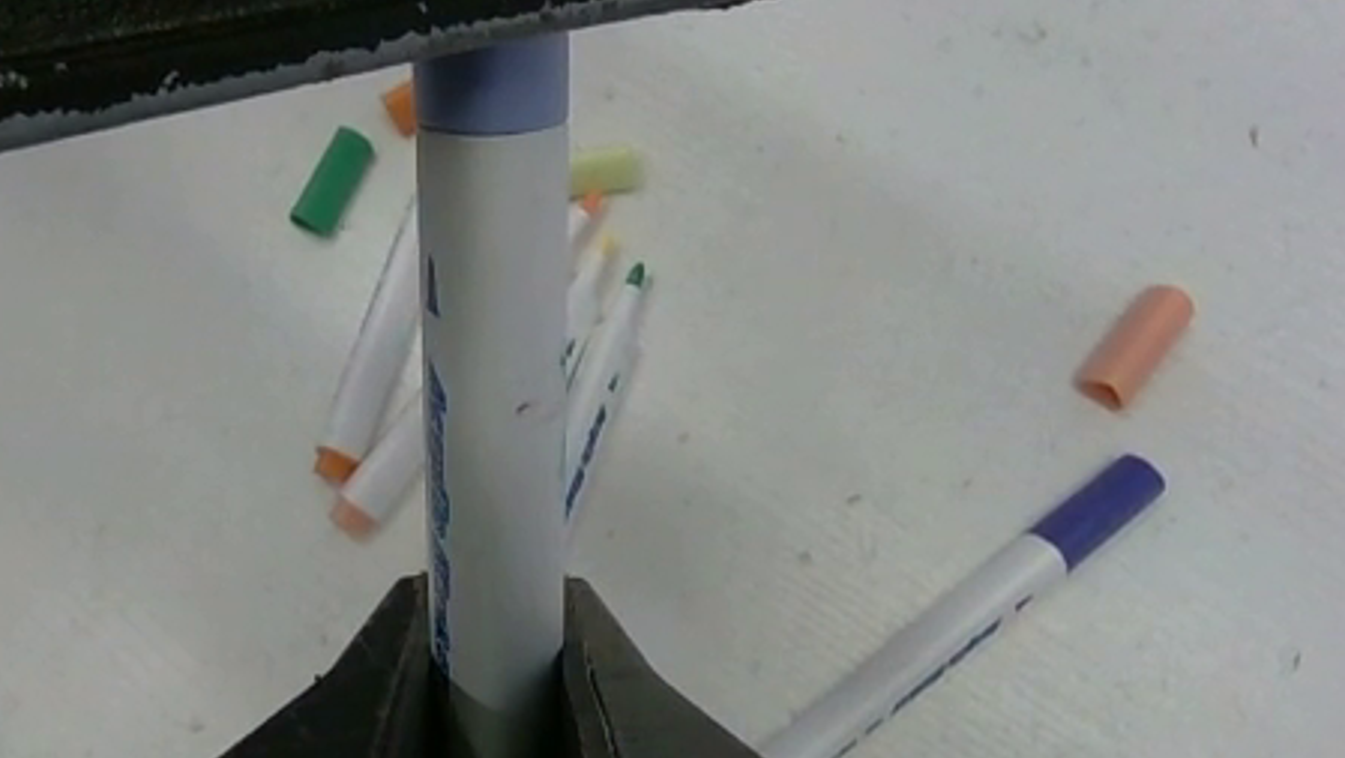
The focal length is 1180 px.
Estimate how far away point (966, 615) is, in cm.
27.3
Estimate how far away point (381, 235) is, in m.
0.332
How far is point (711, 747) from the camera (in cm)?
9.0
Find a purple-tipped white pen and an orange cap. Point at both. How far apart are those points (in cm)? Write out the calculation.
Purple-tipped white pen: pixel (1112, 501), depth ≈ 27.1 cm
Orange cap: pixel (1157, 316), depth ≈ 27.9 cm
Offset across the image ≈ 4.6 cm
Depth offset = 27.9 - 27.1 = 0.8 cm
Straight-line distance = √(offset across the image² + depth offset²) = √(4.6² + 0.8²) = 4.7 cm
